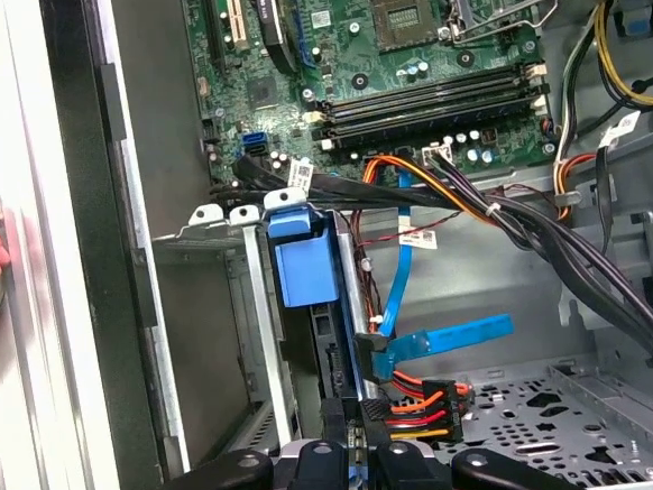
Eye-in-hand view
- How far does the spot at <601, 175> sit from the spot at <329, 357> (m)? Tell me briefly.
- Looks like 0.177 m.
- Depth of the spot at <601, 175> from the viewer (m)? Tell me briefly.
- About 0.237 m from the camera.
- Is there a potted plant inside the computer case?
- No, there is not.
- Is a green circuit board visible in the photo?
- Yes, a green circuit board is visible at the top of the photo.
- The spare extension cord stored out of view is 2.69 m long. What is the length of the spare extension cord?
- The spare extension cord is 2.69 m long.
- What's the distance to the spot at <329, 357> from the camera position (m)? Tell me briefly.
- It's roughly 0.185 m from the lens.
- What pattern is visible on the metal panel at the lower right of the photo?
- The metal panel is perforated with many holes of varied shapes.
